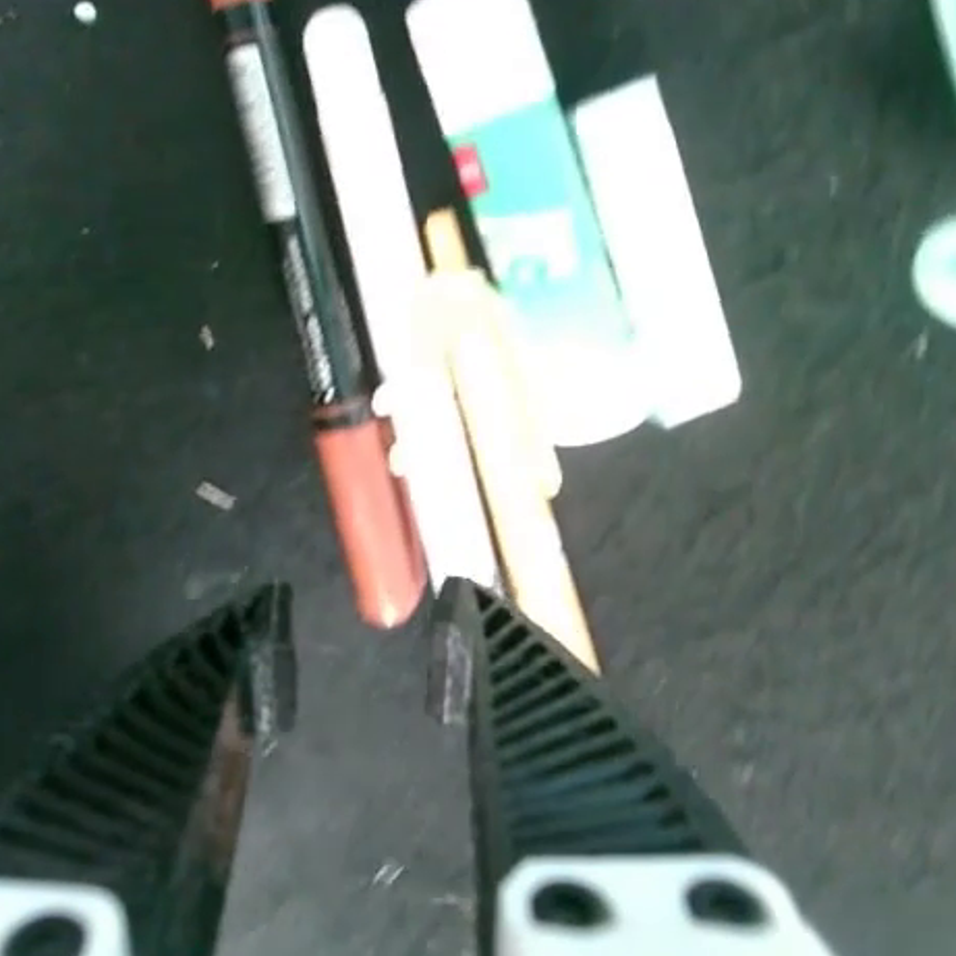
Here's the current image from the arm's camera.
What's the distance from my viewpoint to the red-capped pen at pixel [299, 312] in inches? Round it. 7
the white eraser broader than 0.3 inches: yes
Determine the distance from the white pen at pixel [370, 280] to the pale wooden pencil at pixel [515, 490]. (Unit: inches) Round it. 2
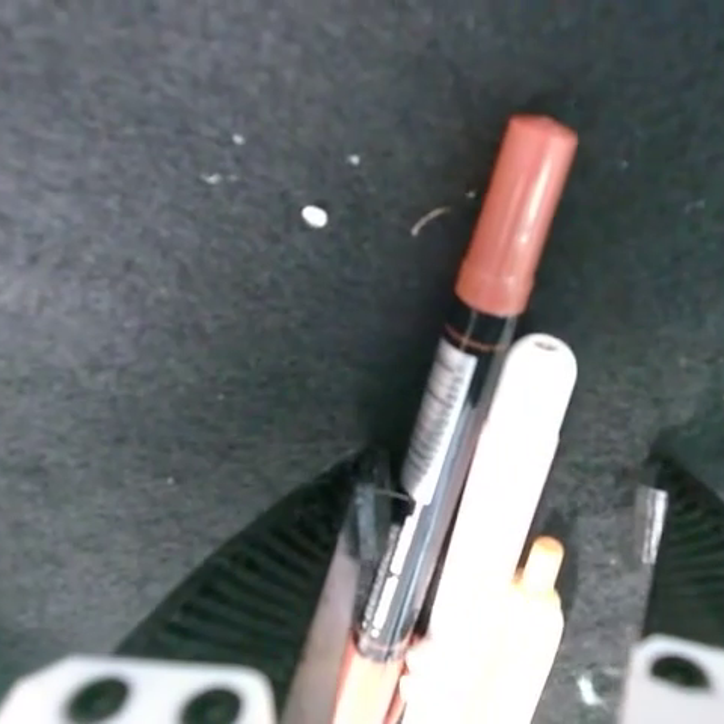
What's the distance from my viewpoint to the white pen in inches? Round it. 5
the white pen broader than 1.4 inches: no
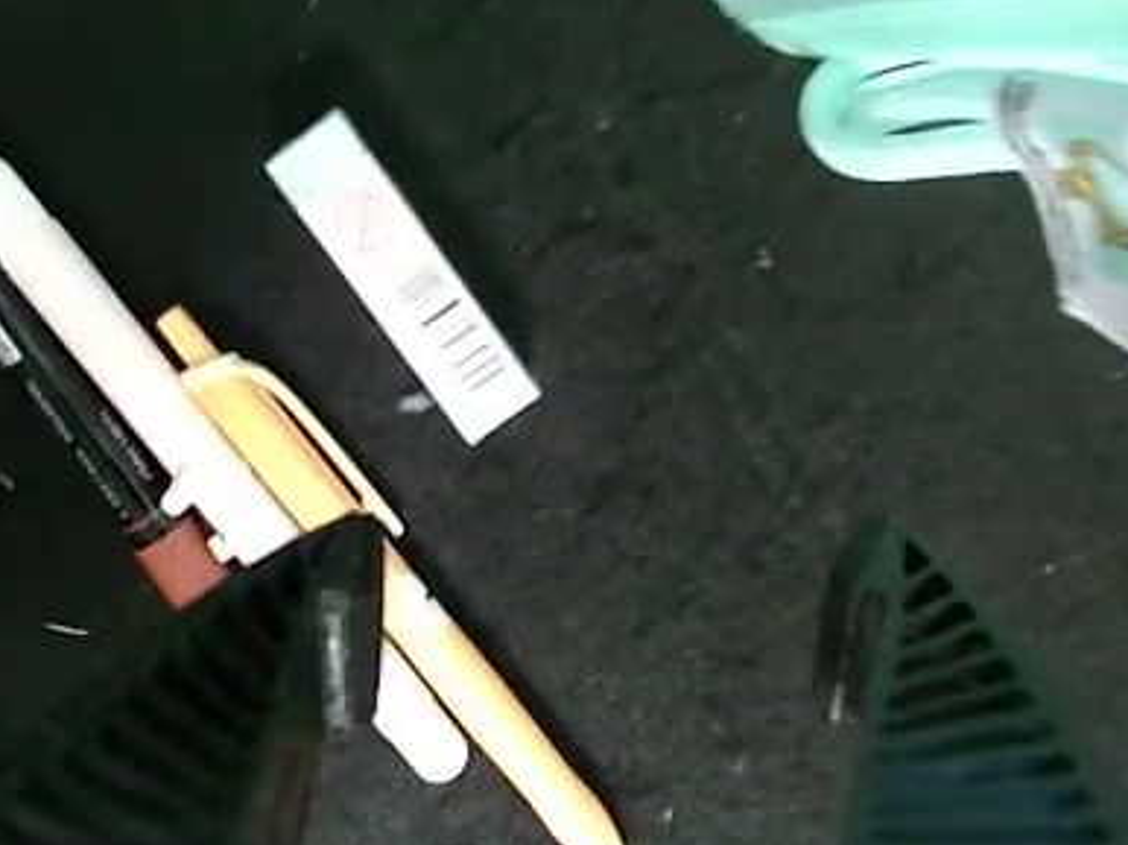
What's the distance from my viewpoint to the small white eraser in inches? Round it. 9
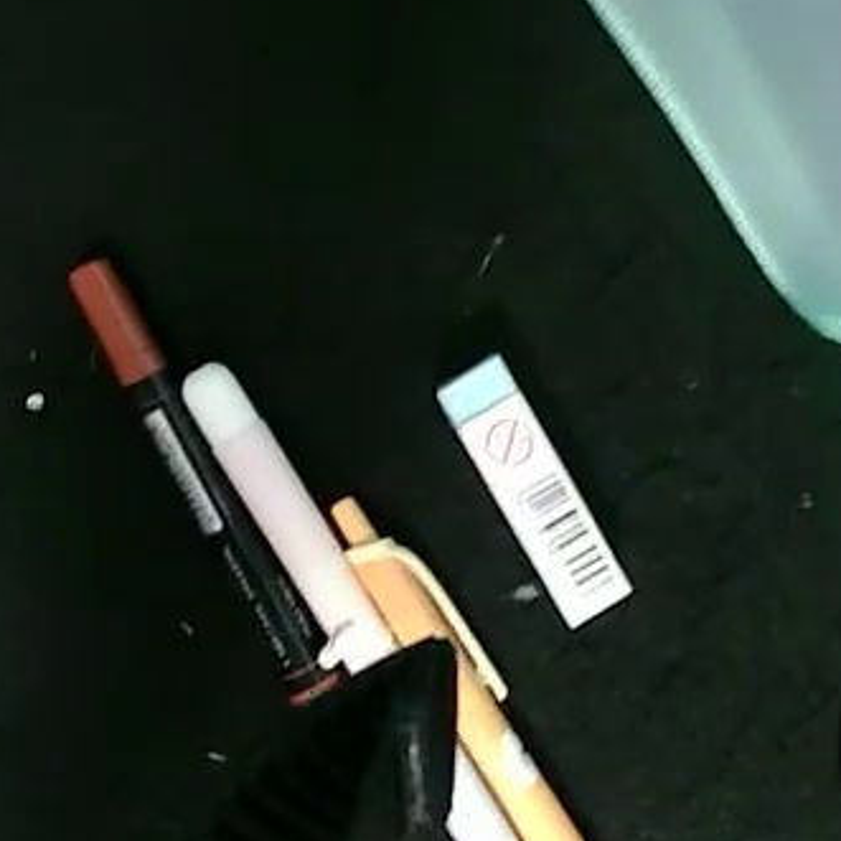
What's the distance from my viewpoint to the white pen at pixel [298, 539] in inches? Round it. 10
